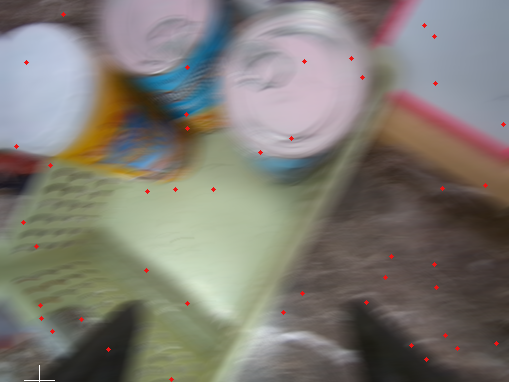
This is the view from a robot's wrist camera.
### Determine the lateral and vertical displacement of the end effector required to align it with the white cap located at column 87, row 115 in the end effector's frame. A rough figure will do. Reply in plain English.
In its own frame, the gripper should go toward the white cap located at column 87, row 115 by 8 cm to the left and 7 cm up.

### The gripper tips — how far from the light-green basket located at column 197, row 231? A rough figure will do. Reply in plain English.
Distance from the fingertips to the light-green basket located at column 197, row 231: 15 cm.

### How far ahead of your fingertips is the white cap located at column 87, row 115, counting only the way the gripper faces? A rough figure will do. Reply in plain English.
Depth-wise, along the approach, the white cap located at column 87, row 115 lies in front of the fingers by 5 cm.

